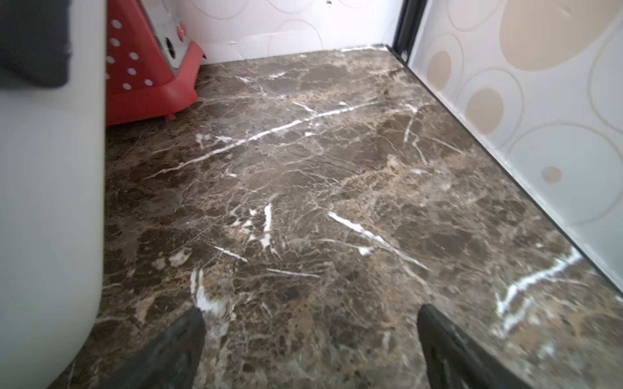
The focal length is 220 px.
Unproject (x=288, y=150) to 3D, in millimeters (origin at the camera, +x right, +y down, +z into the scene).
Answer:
(-24, -43, 236)

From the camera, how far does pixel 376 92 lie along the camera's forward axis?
297 mm

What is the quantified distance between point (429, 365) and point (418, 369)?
5.7 cm

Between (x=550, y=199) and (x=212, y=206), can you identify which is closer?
(x=212, y=206)

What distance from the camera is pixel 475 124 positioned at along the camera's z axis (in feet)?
1.042

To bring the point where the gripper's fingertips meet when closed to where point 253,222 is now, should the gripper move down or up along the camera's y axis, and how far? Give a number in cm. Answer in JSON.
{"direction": "up", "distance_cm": 2.7}

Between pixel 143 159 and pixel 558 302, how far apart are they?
37.1 cm

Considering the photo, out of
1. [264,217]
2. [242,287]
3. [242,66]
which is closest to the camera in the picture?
[242,287]

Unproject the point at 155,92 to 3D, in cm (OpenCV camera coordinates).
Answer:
(-16.4, -9.9, 23.1)

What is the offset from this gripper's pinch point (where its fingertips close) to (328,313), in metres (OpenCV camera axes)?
(0.012, 0.025, 0.052)

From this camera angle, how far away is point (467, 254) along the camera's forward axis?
0.552 ft

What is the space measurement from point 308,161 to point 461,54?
293mm

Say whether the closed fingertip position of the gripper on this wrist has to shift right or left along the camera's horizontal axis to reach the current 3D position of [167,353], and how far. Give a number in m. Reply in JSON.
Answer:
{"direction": "left", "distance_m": 0.048}

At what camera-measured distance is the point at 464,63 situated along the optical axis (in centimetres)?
32.0

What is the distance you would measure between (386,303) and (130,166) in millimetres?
268

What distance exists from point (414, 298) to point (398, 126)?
17.8 cm

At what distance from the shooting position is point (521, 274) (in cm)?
15.9

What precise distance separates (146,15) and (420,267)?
0.323 meters

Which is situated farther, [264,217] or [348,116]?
[348,116]

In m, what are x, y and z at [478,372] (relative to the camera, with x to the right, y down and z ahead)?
(0.048, 0.048, 0.063)

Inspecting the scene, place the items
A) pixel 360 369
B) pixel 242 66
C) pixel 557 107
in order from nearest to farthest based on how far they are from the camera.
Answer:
1. pixel 360 369
2. pixel 557 107
3. pixel 242 66

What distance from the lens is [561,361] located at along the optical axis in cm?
13.0

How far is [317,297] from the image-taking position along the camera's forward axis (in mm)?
152

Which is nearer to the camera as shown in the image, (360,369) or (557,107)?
(360,369)

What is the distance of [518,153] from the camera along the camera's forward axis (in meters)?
0.267

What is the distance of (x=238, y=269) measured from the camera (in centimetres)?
16.5

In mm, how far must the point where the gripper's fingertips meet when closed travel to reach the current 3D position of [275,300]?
65
